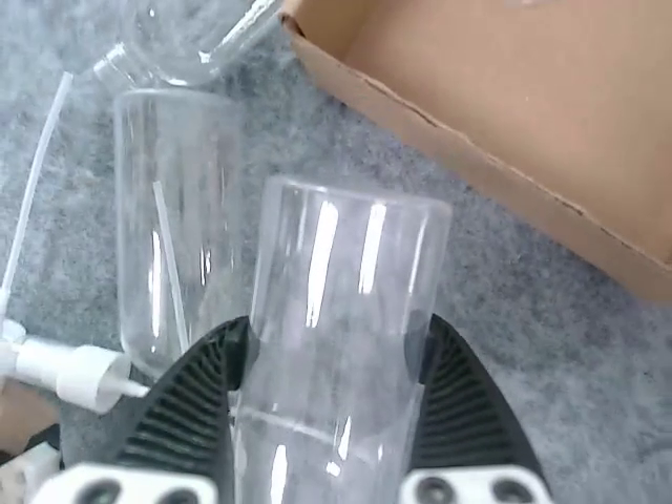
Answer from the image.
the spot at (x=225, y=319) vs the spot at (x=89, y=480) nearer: The spot at (x=89, y=480)
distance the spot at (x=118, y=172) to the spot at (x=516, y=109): 16.1 cm
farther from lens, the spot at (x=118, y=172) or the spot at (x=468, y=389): The spot at (x=118, y=172)
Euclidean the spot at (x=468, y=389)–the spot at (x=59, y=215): 18.2 cm
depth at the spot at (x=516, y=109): 18.0 cm
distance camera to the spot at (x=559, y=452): 17.4 cm
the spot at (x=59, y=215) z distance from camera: 19.9 cm
